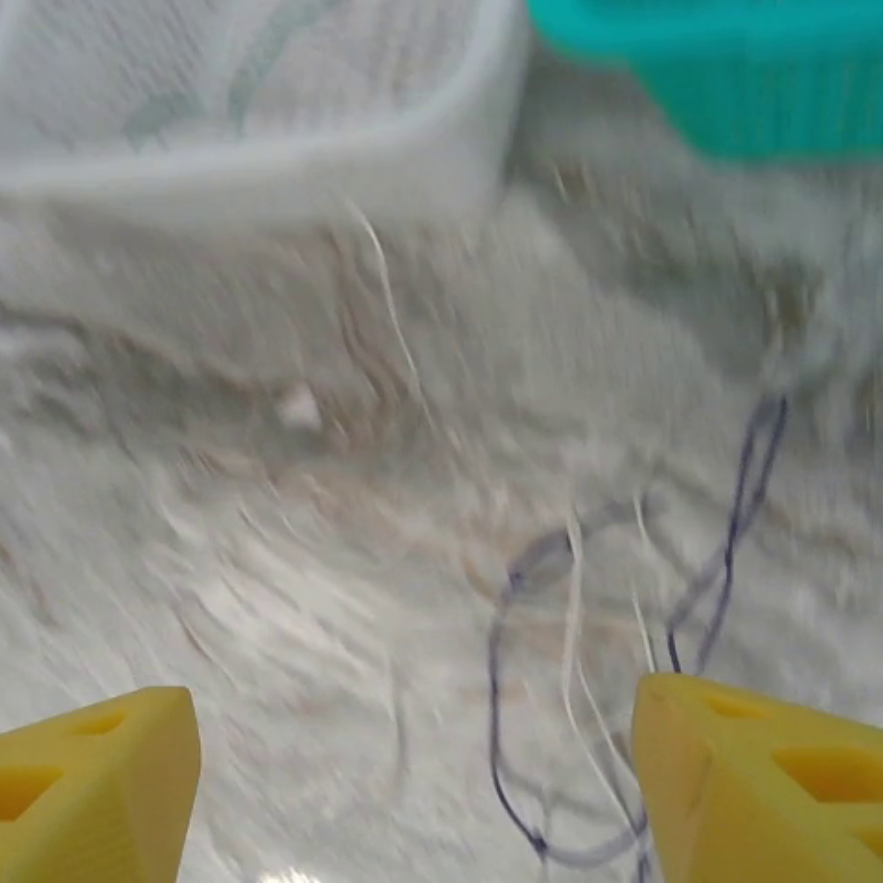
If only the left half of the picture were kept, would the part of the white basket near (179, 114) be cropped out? no
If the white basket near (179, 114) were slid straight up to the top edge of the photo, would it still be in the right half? no
